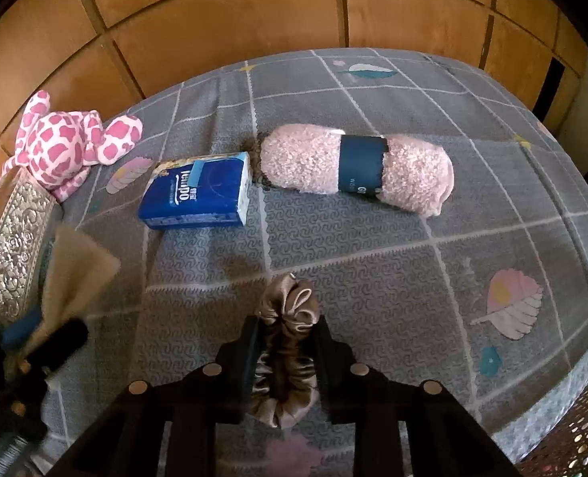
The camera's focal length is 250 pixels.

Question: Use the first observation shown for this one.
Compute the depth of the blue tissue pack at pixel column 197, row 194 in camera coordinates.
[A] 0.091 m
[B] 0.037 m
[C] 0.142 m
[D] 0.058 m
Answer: [C] 0.142 m

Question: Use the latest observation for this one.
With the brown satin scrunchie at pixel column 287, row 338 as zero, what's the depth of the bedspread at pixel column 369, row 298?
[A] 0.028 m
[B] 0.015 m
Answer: [A] 0.028 m

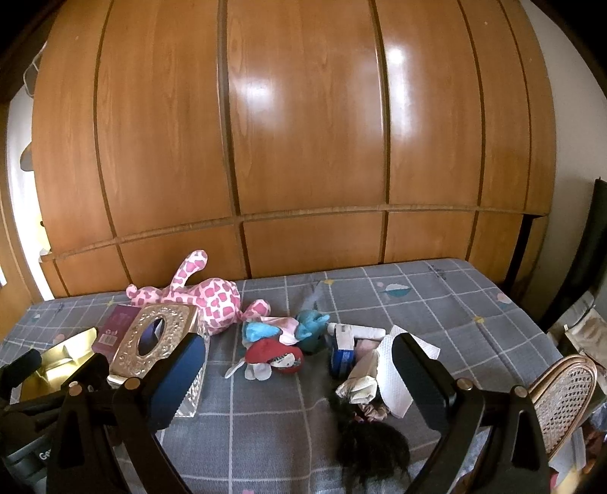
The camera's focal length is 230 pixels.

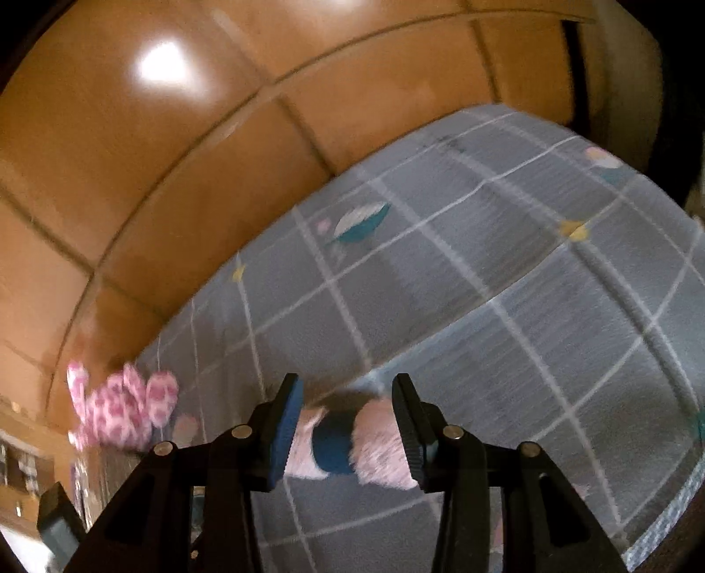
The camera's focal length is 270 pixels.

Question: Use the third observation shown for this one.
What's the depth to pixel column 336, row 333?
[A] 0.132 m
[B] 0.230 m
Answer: [B] 0.230 m

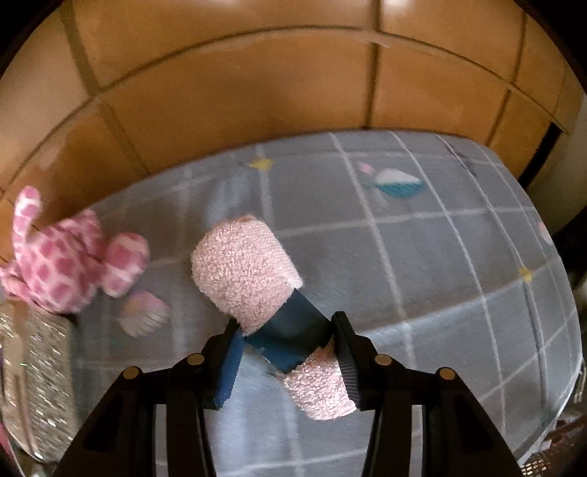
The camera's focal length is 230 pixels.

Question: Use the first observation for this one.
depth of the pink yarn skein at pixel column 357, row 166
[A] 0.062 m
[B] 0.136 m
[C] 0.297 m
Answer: [B] 0.136 m

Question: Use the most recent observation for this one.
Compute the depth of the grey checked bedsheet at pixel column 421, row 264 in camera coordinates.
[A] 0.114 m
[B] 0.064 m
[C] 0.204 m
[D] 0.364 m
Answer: [C] 0.204 m

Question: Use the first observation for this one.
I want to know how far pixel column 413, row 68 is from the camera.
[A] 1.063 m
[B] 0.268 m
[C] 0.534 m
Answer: [B] 0.268 m

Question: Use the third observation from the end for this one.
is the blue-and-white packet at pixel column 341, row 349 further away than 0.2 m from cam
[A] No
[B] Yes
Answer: [B] Yes

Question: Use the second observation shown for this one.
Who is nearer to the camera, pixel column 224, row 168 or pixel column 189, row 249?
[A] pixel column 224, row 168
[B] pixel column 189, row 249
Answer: [A] pixel column 224, row 168

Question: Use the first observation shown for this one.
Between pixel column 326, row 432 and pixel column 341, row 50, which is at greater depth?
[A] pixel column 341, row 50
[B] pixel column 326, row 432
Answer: [A] pixel column 341, row 50

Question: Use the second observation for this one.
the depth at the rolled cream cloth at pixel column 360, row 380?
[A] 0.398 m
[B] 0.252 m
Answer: [B] 0.252 m

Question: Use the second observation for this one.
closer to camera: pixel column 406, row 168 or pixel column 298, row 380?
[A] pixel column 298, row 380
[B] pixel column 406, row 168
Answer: [A] pixel column 298, row 380

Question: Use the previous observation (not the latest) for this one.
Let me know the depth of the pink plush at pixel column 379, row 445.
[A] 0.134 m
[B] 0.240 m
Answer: [A] 0.134 m

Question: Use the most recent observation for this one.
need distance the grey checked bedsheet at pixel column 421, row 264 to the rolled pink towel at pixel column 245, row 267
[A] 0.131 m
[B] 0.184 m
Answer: [B] 0.184 m

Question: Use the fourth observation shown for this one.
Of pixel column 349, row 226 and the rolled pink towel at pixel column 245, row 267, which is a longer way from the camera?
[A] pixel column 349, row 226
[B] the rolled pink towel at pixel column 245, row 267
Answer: [A] pixel column 349, row 226

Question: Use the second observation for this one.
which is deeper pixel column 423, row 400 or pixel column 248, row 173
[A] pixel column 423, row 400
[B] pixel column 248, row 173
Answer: [B] pixel column 248, row 173

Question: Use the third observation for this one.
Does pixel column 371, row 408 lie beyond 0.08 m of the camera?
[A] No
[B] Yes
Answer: [B] Yes

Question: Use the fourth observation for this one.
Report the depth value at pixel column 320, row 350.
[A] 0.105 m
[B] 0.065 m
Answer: [A] 0.105 m

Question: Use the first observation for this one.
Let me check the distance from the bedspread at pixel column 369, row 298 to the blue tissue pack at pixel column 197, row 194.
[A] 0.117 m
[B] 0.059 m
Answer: [A] 0.117 m

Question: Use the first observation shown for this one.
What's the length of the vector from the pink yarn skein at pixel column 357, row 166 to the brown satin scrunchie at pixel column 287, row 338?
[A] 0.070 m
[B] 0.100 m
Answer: [B] 0.100 m

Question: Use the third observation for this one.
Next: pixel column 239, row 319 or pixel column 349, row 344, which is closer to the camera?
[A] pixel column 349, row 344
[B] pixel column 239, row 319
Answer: [A] pixel column 349, row 344

